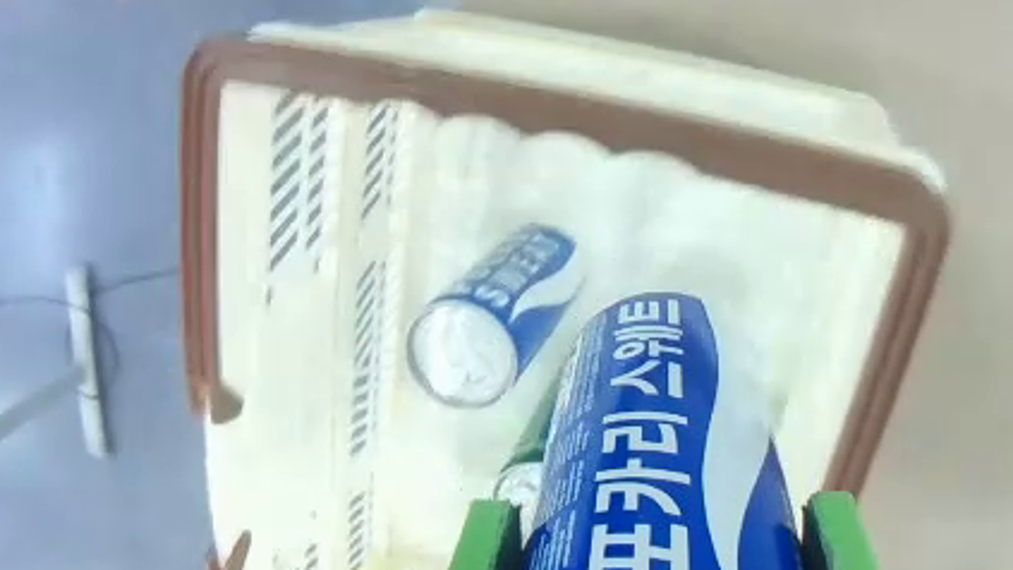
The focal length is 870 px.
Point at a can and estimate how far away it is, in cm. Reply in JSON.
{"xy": [480, 334], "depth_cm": 35.9}
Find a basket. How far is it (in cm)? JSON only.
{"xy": [362, 156], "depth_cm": 39.8}
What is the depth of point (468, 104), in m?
0.249
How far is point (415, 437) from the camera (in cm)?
54.3
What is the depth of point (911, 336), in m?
0.246
